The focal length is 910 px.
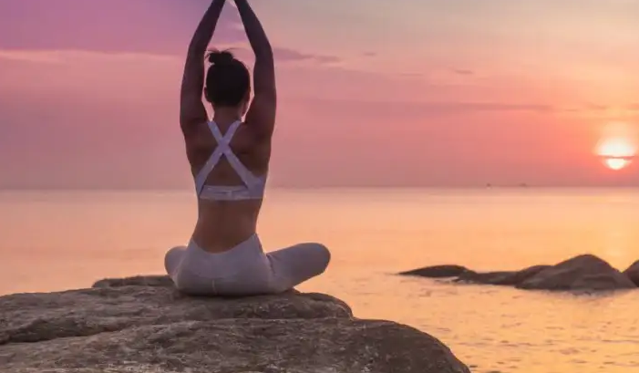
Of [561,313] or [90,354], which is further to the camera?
[561,313]

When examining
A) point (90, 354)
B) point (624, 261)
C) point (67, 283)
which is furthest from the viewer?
point (624, 261)

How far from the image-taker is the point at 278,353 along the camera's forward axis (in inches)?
278

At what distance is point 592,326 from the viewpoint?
24066 millimetres

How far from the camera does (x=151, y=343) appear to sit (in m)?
7.33

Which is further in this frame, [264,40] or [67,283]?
[67,283]

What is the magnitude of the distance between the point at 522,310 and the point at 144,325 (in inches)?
811

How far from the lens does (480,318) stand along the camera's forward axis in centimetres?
2573

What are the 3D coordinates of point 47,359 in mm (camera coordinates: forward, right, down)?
(7163, -2048, 1309)

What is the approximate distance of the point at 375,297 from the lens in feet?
103

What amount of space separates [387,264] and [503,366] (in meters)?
24.8

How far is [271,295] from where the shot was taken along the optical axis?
9.05 metres

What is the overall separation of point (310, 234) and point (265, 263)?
204ft

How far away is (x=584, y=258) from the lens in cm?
3355

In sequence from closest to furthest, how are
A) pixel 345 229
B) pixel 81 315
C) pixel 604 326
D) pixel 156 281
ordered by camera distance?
1. pixel 81 315
2. pixel 156 281
3. pixel 604 326
4. pixel 345 229

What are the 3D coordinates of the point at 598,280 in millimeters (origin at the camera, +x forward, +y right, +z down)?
(31631, 9844, 3329)

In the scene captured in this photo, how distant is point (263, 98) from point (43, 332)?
287 centimetres

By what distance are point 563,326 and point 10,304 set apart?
17835 millimetres

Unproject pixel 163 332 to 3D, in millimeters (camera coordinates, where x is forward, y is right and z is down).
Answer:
(7552, -1252, 1176)

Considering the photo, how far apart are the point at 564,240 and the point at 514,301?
37196mm

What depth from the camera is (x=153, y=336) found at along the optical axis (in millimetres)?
7492

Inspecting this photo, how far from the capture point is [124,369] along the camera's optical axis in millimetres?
6754

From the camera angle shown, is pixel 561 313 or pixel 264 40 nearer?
pixel 264 40
